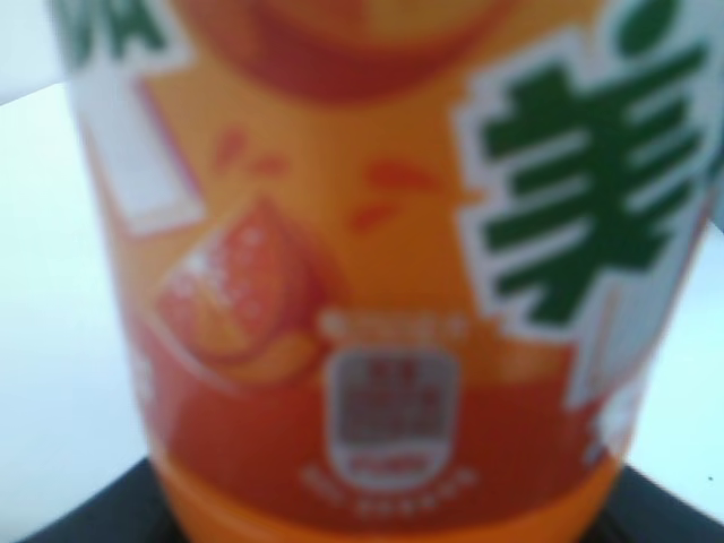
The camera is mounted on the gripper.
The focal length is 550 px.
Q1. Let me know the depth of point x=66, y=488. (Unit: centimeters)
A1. The camera is separated from point x=66, y=488 by 17.7 cm.

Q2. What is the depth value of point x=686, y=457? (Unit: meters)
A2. Point x=686, y=457 lies at roughly 0.185 m from the camera.

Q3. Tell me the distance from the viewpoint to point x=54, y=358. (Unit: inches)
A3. Point x=54, y=358 lies at roughly 8.6 in from the camera.

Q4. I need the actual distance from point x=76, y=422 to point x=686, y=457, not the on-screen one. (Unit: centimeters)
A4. distance from point x=76, y=422 to point x=686, y=457 is roughly 20.8 cm

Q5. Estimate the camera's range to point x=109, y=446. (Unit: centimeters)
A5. In this image, the depth of point x=109, y=446 is roughly 19.0 cm.

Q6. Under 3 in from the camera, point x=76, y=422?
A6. no

